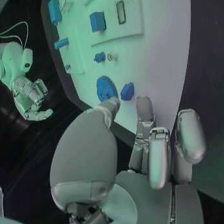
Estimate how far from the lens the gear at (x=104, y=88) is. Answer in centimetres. roughly 18.1cm
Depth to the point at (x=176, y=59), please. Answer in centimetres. roughly 7.3cm
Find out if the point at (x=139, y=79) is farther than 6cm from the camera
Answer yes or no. yes
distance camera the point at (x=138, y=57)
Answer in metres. roughly 0.108m
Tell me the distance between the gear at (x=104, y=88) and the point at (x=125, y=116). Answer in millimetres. roughly 68mm
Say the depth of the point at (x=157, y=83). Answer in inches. roughly 4.1in
